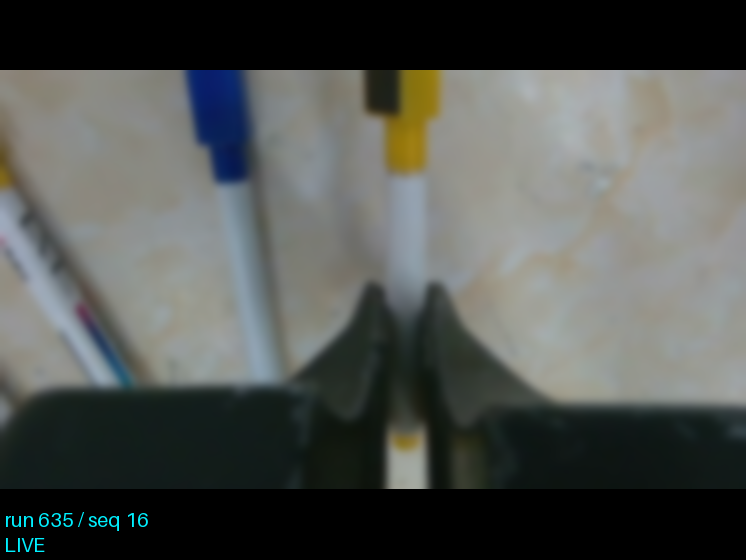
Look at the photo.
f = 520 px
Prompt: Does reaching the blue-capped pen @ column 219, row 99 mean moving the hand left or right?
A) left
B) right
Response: A

